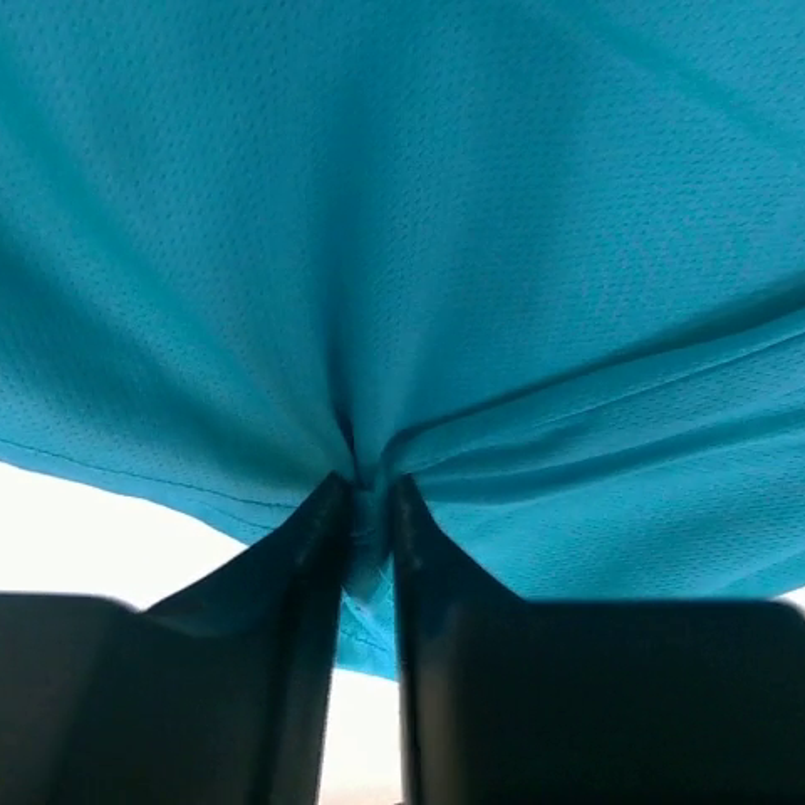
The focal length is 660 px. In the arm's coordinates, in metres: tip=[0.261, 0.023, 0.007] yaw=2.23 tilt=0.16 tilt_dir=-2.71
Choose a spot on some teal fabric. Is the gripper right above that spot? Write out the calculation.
Teal fabric: at (579, 264)
Where the gripper would land: (366, 476)
Offset right in the image ≈ 0.036 m
Offset up in the image ≈ 0.057 m
Image right, in the arm's axes = (cos(yaw), sin(yaw)) = (cos(2.23), sin(2.23)) = (-0.612, 0.790)
Image up, in the arm's axes = (-sin(yaw), cos(yaw)) = (-0.790, -0.612)
Move = offset right · image right + offset up · image up = 0.036 · (-0.612, 0.790) + 0.057 · (-0.790, -0.612) = (-0.067, -0.006) m
New position = tip + move = (0.261, 0.023) + (-0.067, -0.006) = (0.194, 0.017) m
Distance to move = √((-0.067)² + (-0.006)²) = 0.067 m
Lined up (within 0.02 m)? 0.067 ≥ 0.02, so no
